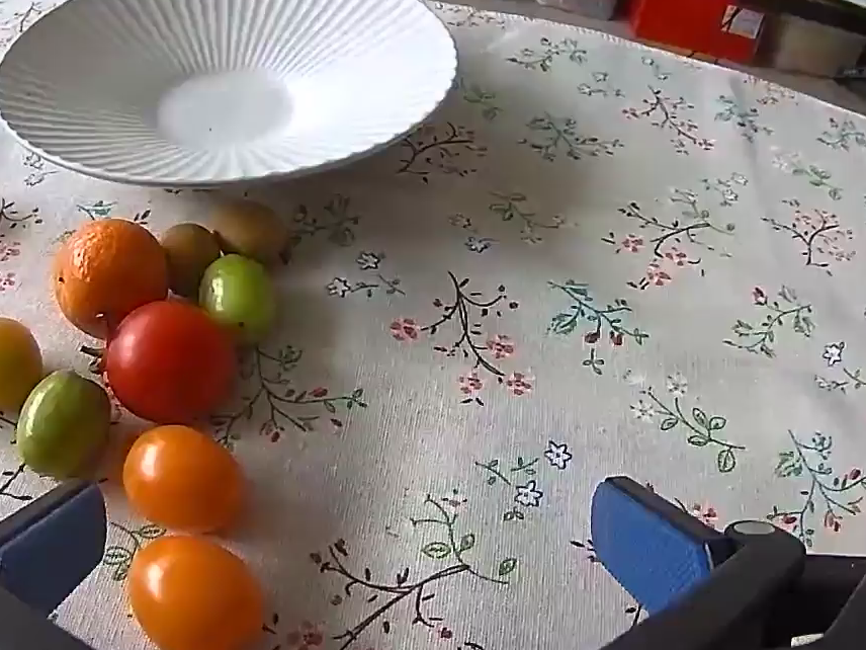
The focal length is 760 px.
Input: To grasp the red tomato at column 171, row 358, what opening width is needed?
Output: 3.9 cm
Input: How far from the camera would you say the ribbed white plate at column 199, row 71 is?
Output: 36.6 cm
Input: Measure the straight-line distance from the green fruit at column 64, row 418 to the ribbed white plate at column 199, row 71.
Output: 21.8 cm
